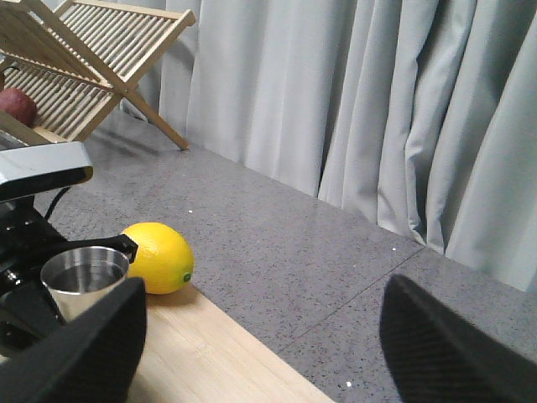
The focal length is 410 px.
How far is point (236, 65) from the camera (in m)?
0.781
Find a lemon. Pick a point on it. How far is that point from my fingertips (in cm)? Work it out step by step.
Where the fingertips would meet: pixel (273, 304), depth ~ 11.7 cm
Lemon: pixel (164, 256), depth ~ 37.3 cm
Ahead = object depth - fingertip depth = 37.3 - 11.7 = 25.6 cm
Right of the fingertips ~ -9.7 cm
Down from the fingertips ~ 2.6 cm
Straight-line distance = sqrt(ahead**2 + right**2 + down**2) = sqrt(25.6**2 + (-9.7)**2 + 2.6**2) = 27.5 cm
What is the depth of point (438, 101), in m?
0.530
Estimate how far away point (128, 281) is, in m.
0.108
